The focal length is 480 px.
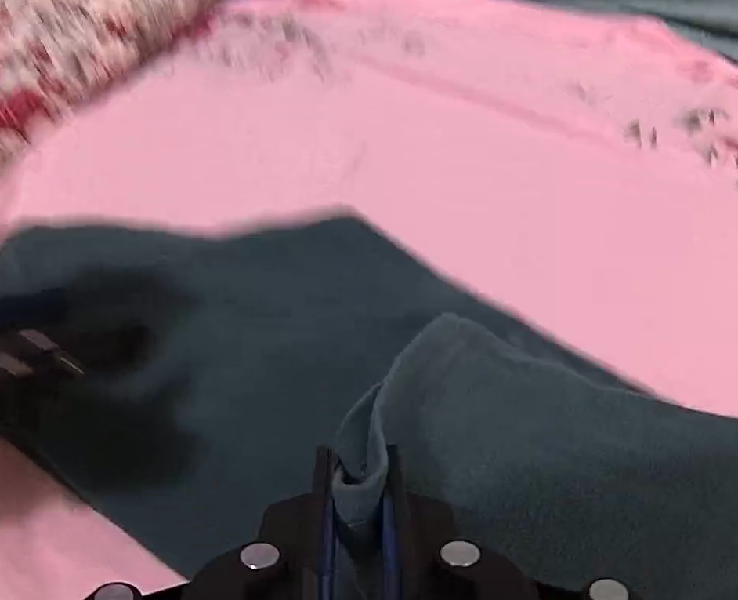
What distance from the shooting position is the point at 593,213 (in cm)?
25.6

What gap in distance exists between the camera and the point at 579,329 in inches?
8.02

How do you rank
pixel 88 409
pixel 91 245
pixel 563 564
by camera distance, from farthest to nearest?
pixel 91 245 > pixel 88 409 > pixel 563 564

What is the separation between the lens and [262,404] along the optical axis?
184 millimetres

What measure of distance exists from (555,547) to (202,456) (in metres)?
0.130

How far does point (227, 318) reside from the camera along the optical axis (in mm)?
218

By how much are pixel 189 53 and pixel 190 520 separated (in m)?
0.571

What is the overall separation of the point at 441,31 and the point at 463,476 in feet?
1.549

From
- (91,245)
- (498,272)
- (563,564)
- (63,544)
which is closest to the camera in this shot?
(563,564)

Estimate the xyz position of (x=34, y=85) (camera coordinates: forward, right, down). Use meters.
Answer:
(0.408, -0.371, -0.252)

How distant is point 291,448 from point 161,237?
16.4cm

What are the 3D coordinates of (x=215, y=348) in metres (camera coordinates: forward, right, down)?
(0.206, -0.068, 0.021)

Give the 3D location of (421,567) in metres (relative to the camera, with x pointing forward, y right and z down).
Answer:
(0.071, 0.009, 0.044)

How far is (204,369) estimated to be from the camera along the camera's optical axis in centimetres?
19.8

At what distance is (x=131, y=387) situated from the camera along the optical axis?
0.193 m

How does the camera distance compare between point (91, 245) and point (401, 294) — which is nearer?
point (401, 294)

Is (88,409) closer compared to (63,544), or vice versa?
(63,544)

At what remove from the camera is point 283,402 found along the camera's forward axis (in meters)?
0.184

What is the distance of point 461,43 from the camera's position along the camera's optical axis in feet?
1.427

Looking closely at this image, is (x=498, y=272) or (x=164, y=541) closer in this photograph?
(x=164, y=541)

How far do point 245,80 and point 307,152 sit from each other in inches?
7.16

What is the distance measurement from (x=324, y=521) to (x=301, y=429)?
93 millimetres

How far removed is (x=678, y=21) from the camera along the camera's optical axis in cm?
41.4
